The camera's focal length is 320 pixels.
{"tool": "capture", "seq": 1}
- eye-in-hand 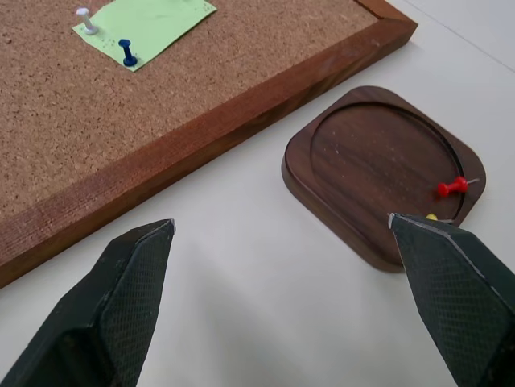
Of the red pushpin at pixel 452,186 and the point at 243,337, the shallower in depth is the point at 243,337.
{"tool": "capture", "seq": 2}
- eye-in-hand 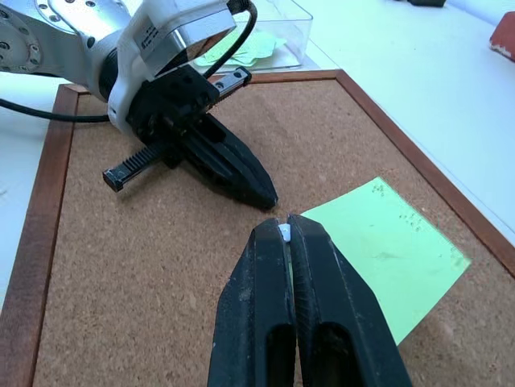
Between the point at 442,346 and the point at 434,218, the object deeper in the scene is the point at 434,218.
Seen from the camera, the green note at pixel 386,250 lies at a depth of 18 cm.
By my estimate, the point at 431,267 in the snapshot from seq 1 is 8 cm from the camera.
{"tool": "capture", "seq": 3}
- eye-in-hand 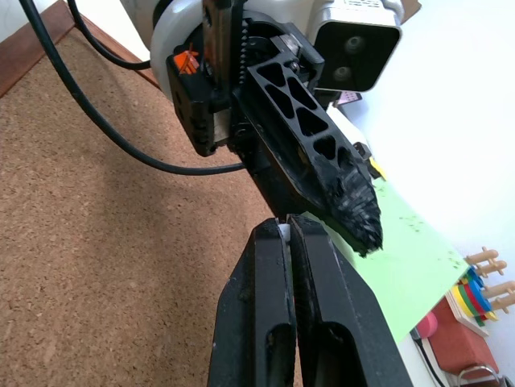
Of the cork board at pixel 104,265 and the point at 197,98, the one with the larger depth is the cork board at pixel 104,265.
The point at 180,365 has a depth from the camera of 16 cm.
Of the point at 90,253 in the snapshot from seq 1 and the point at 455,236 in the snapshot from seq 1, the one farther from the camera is the point at 90,253 in the snapshot from seq 1.
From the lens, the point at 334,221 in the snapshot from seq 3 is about 9 cm away.
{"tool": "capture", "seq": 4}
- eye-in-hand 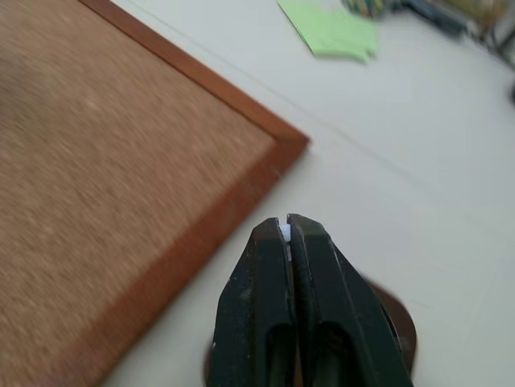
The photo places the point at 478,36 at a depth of 43 cm.
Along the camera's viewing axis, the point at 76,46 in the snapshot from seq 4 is 21 cm out.
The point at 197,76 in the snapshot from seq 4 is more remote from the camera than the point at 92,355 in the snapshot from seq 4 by 11 cm.
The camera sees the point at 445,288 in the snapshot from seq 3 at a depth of 11 cm.
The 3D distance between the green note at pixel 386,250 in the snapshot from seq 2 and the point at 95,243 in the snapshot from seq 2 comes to 16 cm.
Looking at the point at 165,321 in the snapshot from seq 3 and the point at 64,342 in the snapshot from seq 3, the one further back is the point at 165,321 in the snapshot from seq 3.
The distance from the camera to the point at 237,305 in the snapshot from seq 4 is 7 cm.
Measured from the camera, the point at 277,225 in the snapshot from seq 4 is 9 cm away.
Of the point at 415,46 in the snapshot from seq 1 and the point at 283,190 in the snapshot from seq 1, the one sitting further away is the point at 415,46 in the snapshot from seq 1.
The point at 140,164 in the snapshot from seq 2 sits 19 cm from the camera.
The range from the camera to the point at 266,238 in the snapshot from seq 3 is 8 cm.
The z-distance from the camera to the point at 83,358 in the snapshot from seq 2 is 14 cm.
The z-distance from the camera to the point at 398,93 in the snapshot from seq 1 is 20 cm.
